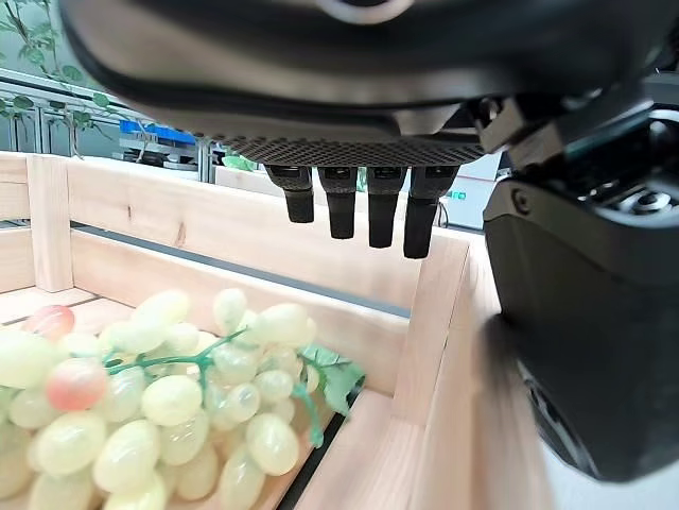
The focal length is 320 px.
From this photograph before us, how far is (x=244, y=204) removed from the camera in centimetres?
27.3

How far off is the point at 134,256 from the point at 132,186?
2.71 inches

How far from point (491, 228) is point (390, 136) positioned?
0.029 m

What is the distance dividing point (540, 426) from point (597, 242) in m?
0.044

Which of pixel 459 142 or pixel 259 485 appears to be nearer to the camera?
pixel 459 142

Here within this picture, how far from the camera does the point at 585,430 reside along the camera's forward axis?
58mm

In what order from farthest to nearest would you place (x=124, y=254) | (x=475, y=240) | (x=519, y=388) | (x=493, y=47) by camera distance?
(x=124, y=254), (x=475, y=240), (x=519, y=388), (x=493, y=47)

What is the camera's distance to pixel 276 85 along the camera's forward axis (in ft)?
0.163

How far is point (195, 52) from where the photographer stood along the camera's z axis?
0.045 m

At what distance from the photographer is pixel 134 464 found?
11.8cm

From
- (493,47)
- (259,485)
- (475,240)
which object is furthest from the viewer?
(475,240)

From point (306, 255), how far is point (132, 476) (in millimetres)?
166

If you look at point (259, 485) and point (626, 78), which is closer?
point (626, 78)

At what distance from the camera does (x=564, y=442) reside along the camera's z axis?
0.063 m

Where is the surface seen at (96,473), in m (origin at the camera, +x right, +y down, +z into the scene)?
(-0.094, 0.075, 0.114)

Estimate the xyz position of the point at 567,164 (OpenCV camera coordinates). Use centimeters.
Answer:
(3.3, -1.6, 5.0)

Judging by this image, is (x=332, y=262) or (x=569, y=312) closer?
(x=569, y=312)

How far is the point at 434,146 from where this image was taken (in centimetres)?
7.2

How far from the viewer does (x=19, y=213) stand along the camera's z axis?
318mm

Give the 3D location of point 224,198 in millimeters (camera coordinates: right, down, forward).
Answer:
(-114, -59, 280)

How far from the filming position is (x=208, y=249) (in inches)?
11.59

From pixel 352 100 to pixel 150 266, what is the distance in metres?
0.337

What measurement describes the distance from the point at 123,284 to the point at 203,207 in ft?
0.439
